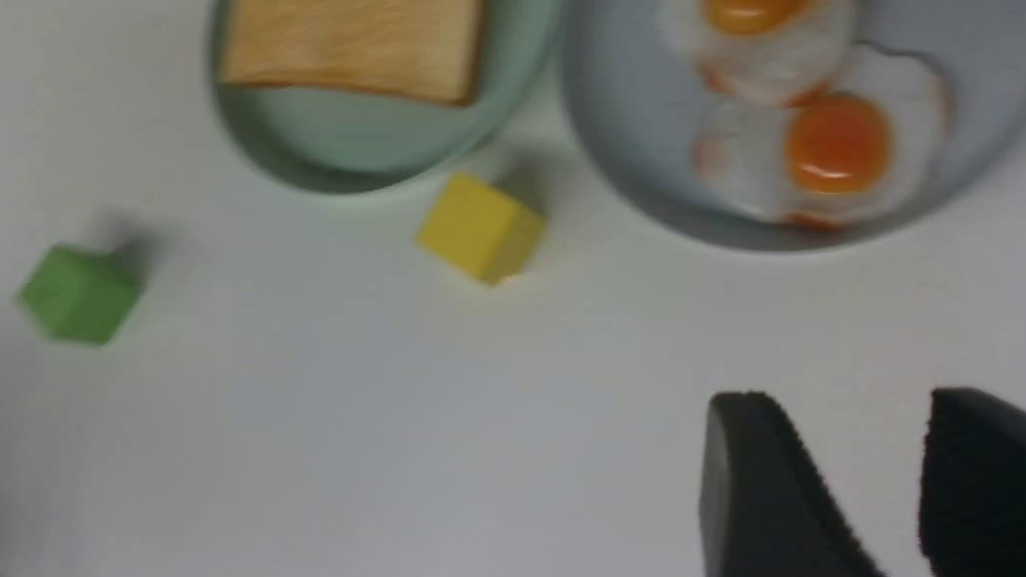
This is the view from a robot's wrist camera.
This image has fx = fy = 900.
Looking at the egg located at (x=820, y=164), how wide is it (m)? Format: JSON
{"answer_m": 0.049}

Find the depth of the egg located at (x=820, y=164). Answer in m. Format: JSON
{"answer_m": 0.328}

